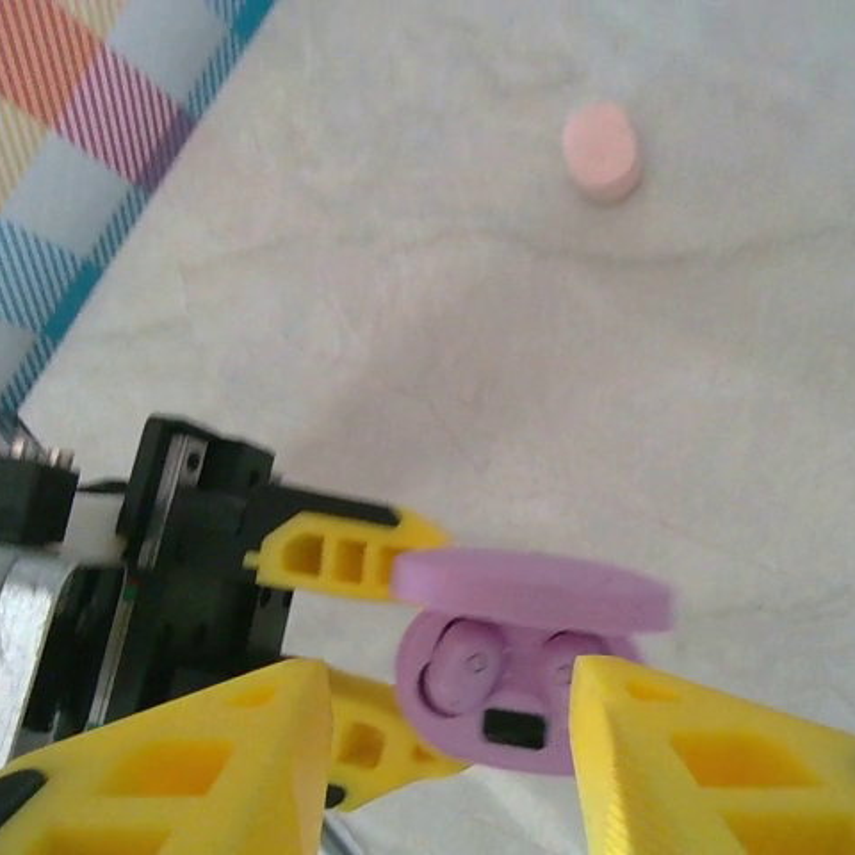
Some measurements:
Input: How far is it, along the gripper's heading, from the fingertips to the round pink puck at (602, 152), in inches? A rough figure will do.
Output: 15 inches
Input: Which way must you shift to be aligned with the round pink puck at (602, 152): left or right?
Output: right
